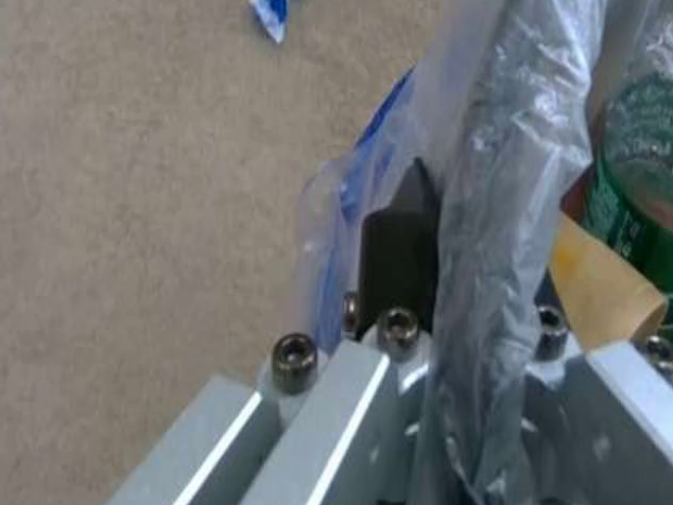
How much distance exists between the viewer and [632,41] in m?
0.128

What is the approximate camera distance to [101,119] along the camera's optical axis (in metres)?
0.504

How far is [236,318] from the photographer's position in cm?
47.1

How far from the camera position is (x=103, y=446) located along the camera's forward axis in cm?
42.3

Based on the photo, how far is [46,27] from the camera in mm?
522

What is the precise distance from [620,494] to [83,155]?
502 mm

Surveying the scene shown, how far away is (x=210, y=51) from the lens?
21.63 inches

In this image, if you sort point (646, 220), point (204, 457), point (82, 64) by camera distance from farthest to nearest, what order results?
point (82, 64) > point (646, 220) > point (204, 457)

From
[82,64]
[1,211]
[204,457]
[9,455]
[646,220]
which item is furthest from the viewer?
[82,64]

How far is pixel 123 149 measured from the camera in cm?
49.9

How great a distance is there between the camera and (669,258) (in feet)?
0.453

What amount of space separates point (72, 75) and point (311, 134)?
0.228m

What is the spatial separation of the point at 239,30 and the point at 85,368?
0.964ft

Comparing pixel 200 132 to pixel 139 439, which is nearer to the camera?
pixel 139 439

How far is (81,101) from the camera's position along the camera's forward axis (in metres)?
0.505

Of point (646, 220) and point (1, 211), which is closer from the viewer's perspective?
point (646, 220)

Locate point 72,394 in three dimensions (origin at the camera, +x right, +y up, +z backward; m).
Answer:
(-0.200, -0.081, -0.429)

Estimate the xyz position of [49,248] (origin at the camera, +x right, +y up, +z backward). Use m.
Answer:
(-0.236, 0.004, -0.460)

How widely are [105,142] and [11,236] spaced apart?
0.095m

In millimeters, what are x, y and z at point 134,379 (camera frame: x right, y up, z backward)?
(-159, -75, -440)

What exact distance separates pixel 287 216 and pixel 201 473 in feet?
1.442

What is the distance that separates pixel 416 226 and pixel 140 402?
0.380 metres

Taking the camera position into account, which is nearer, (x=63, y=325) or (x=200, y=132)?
(x=63, y=325)
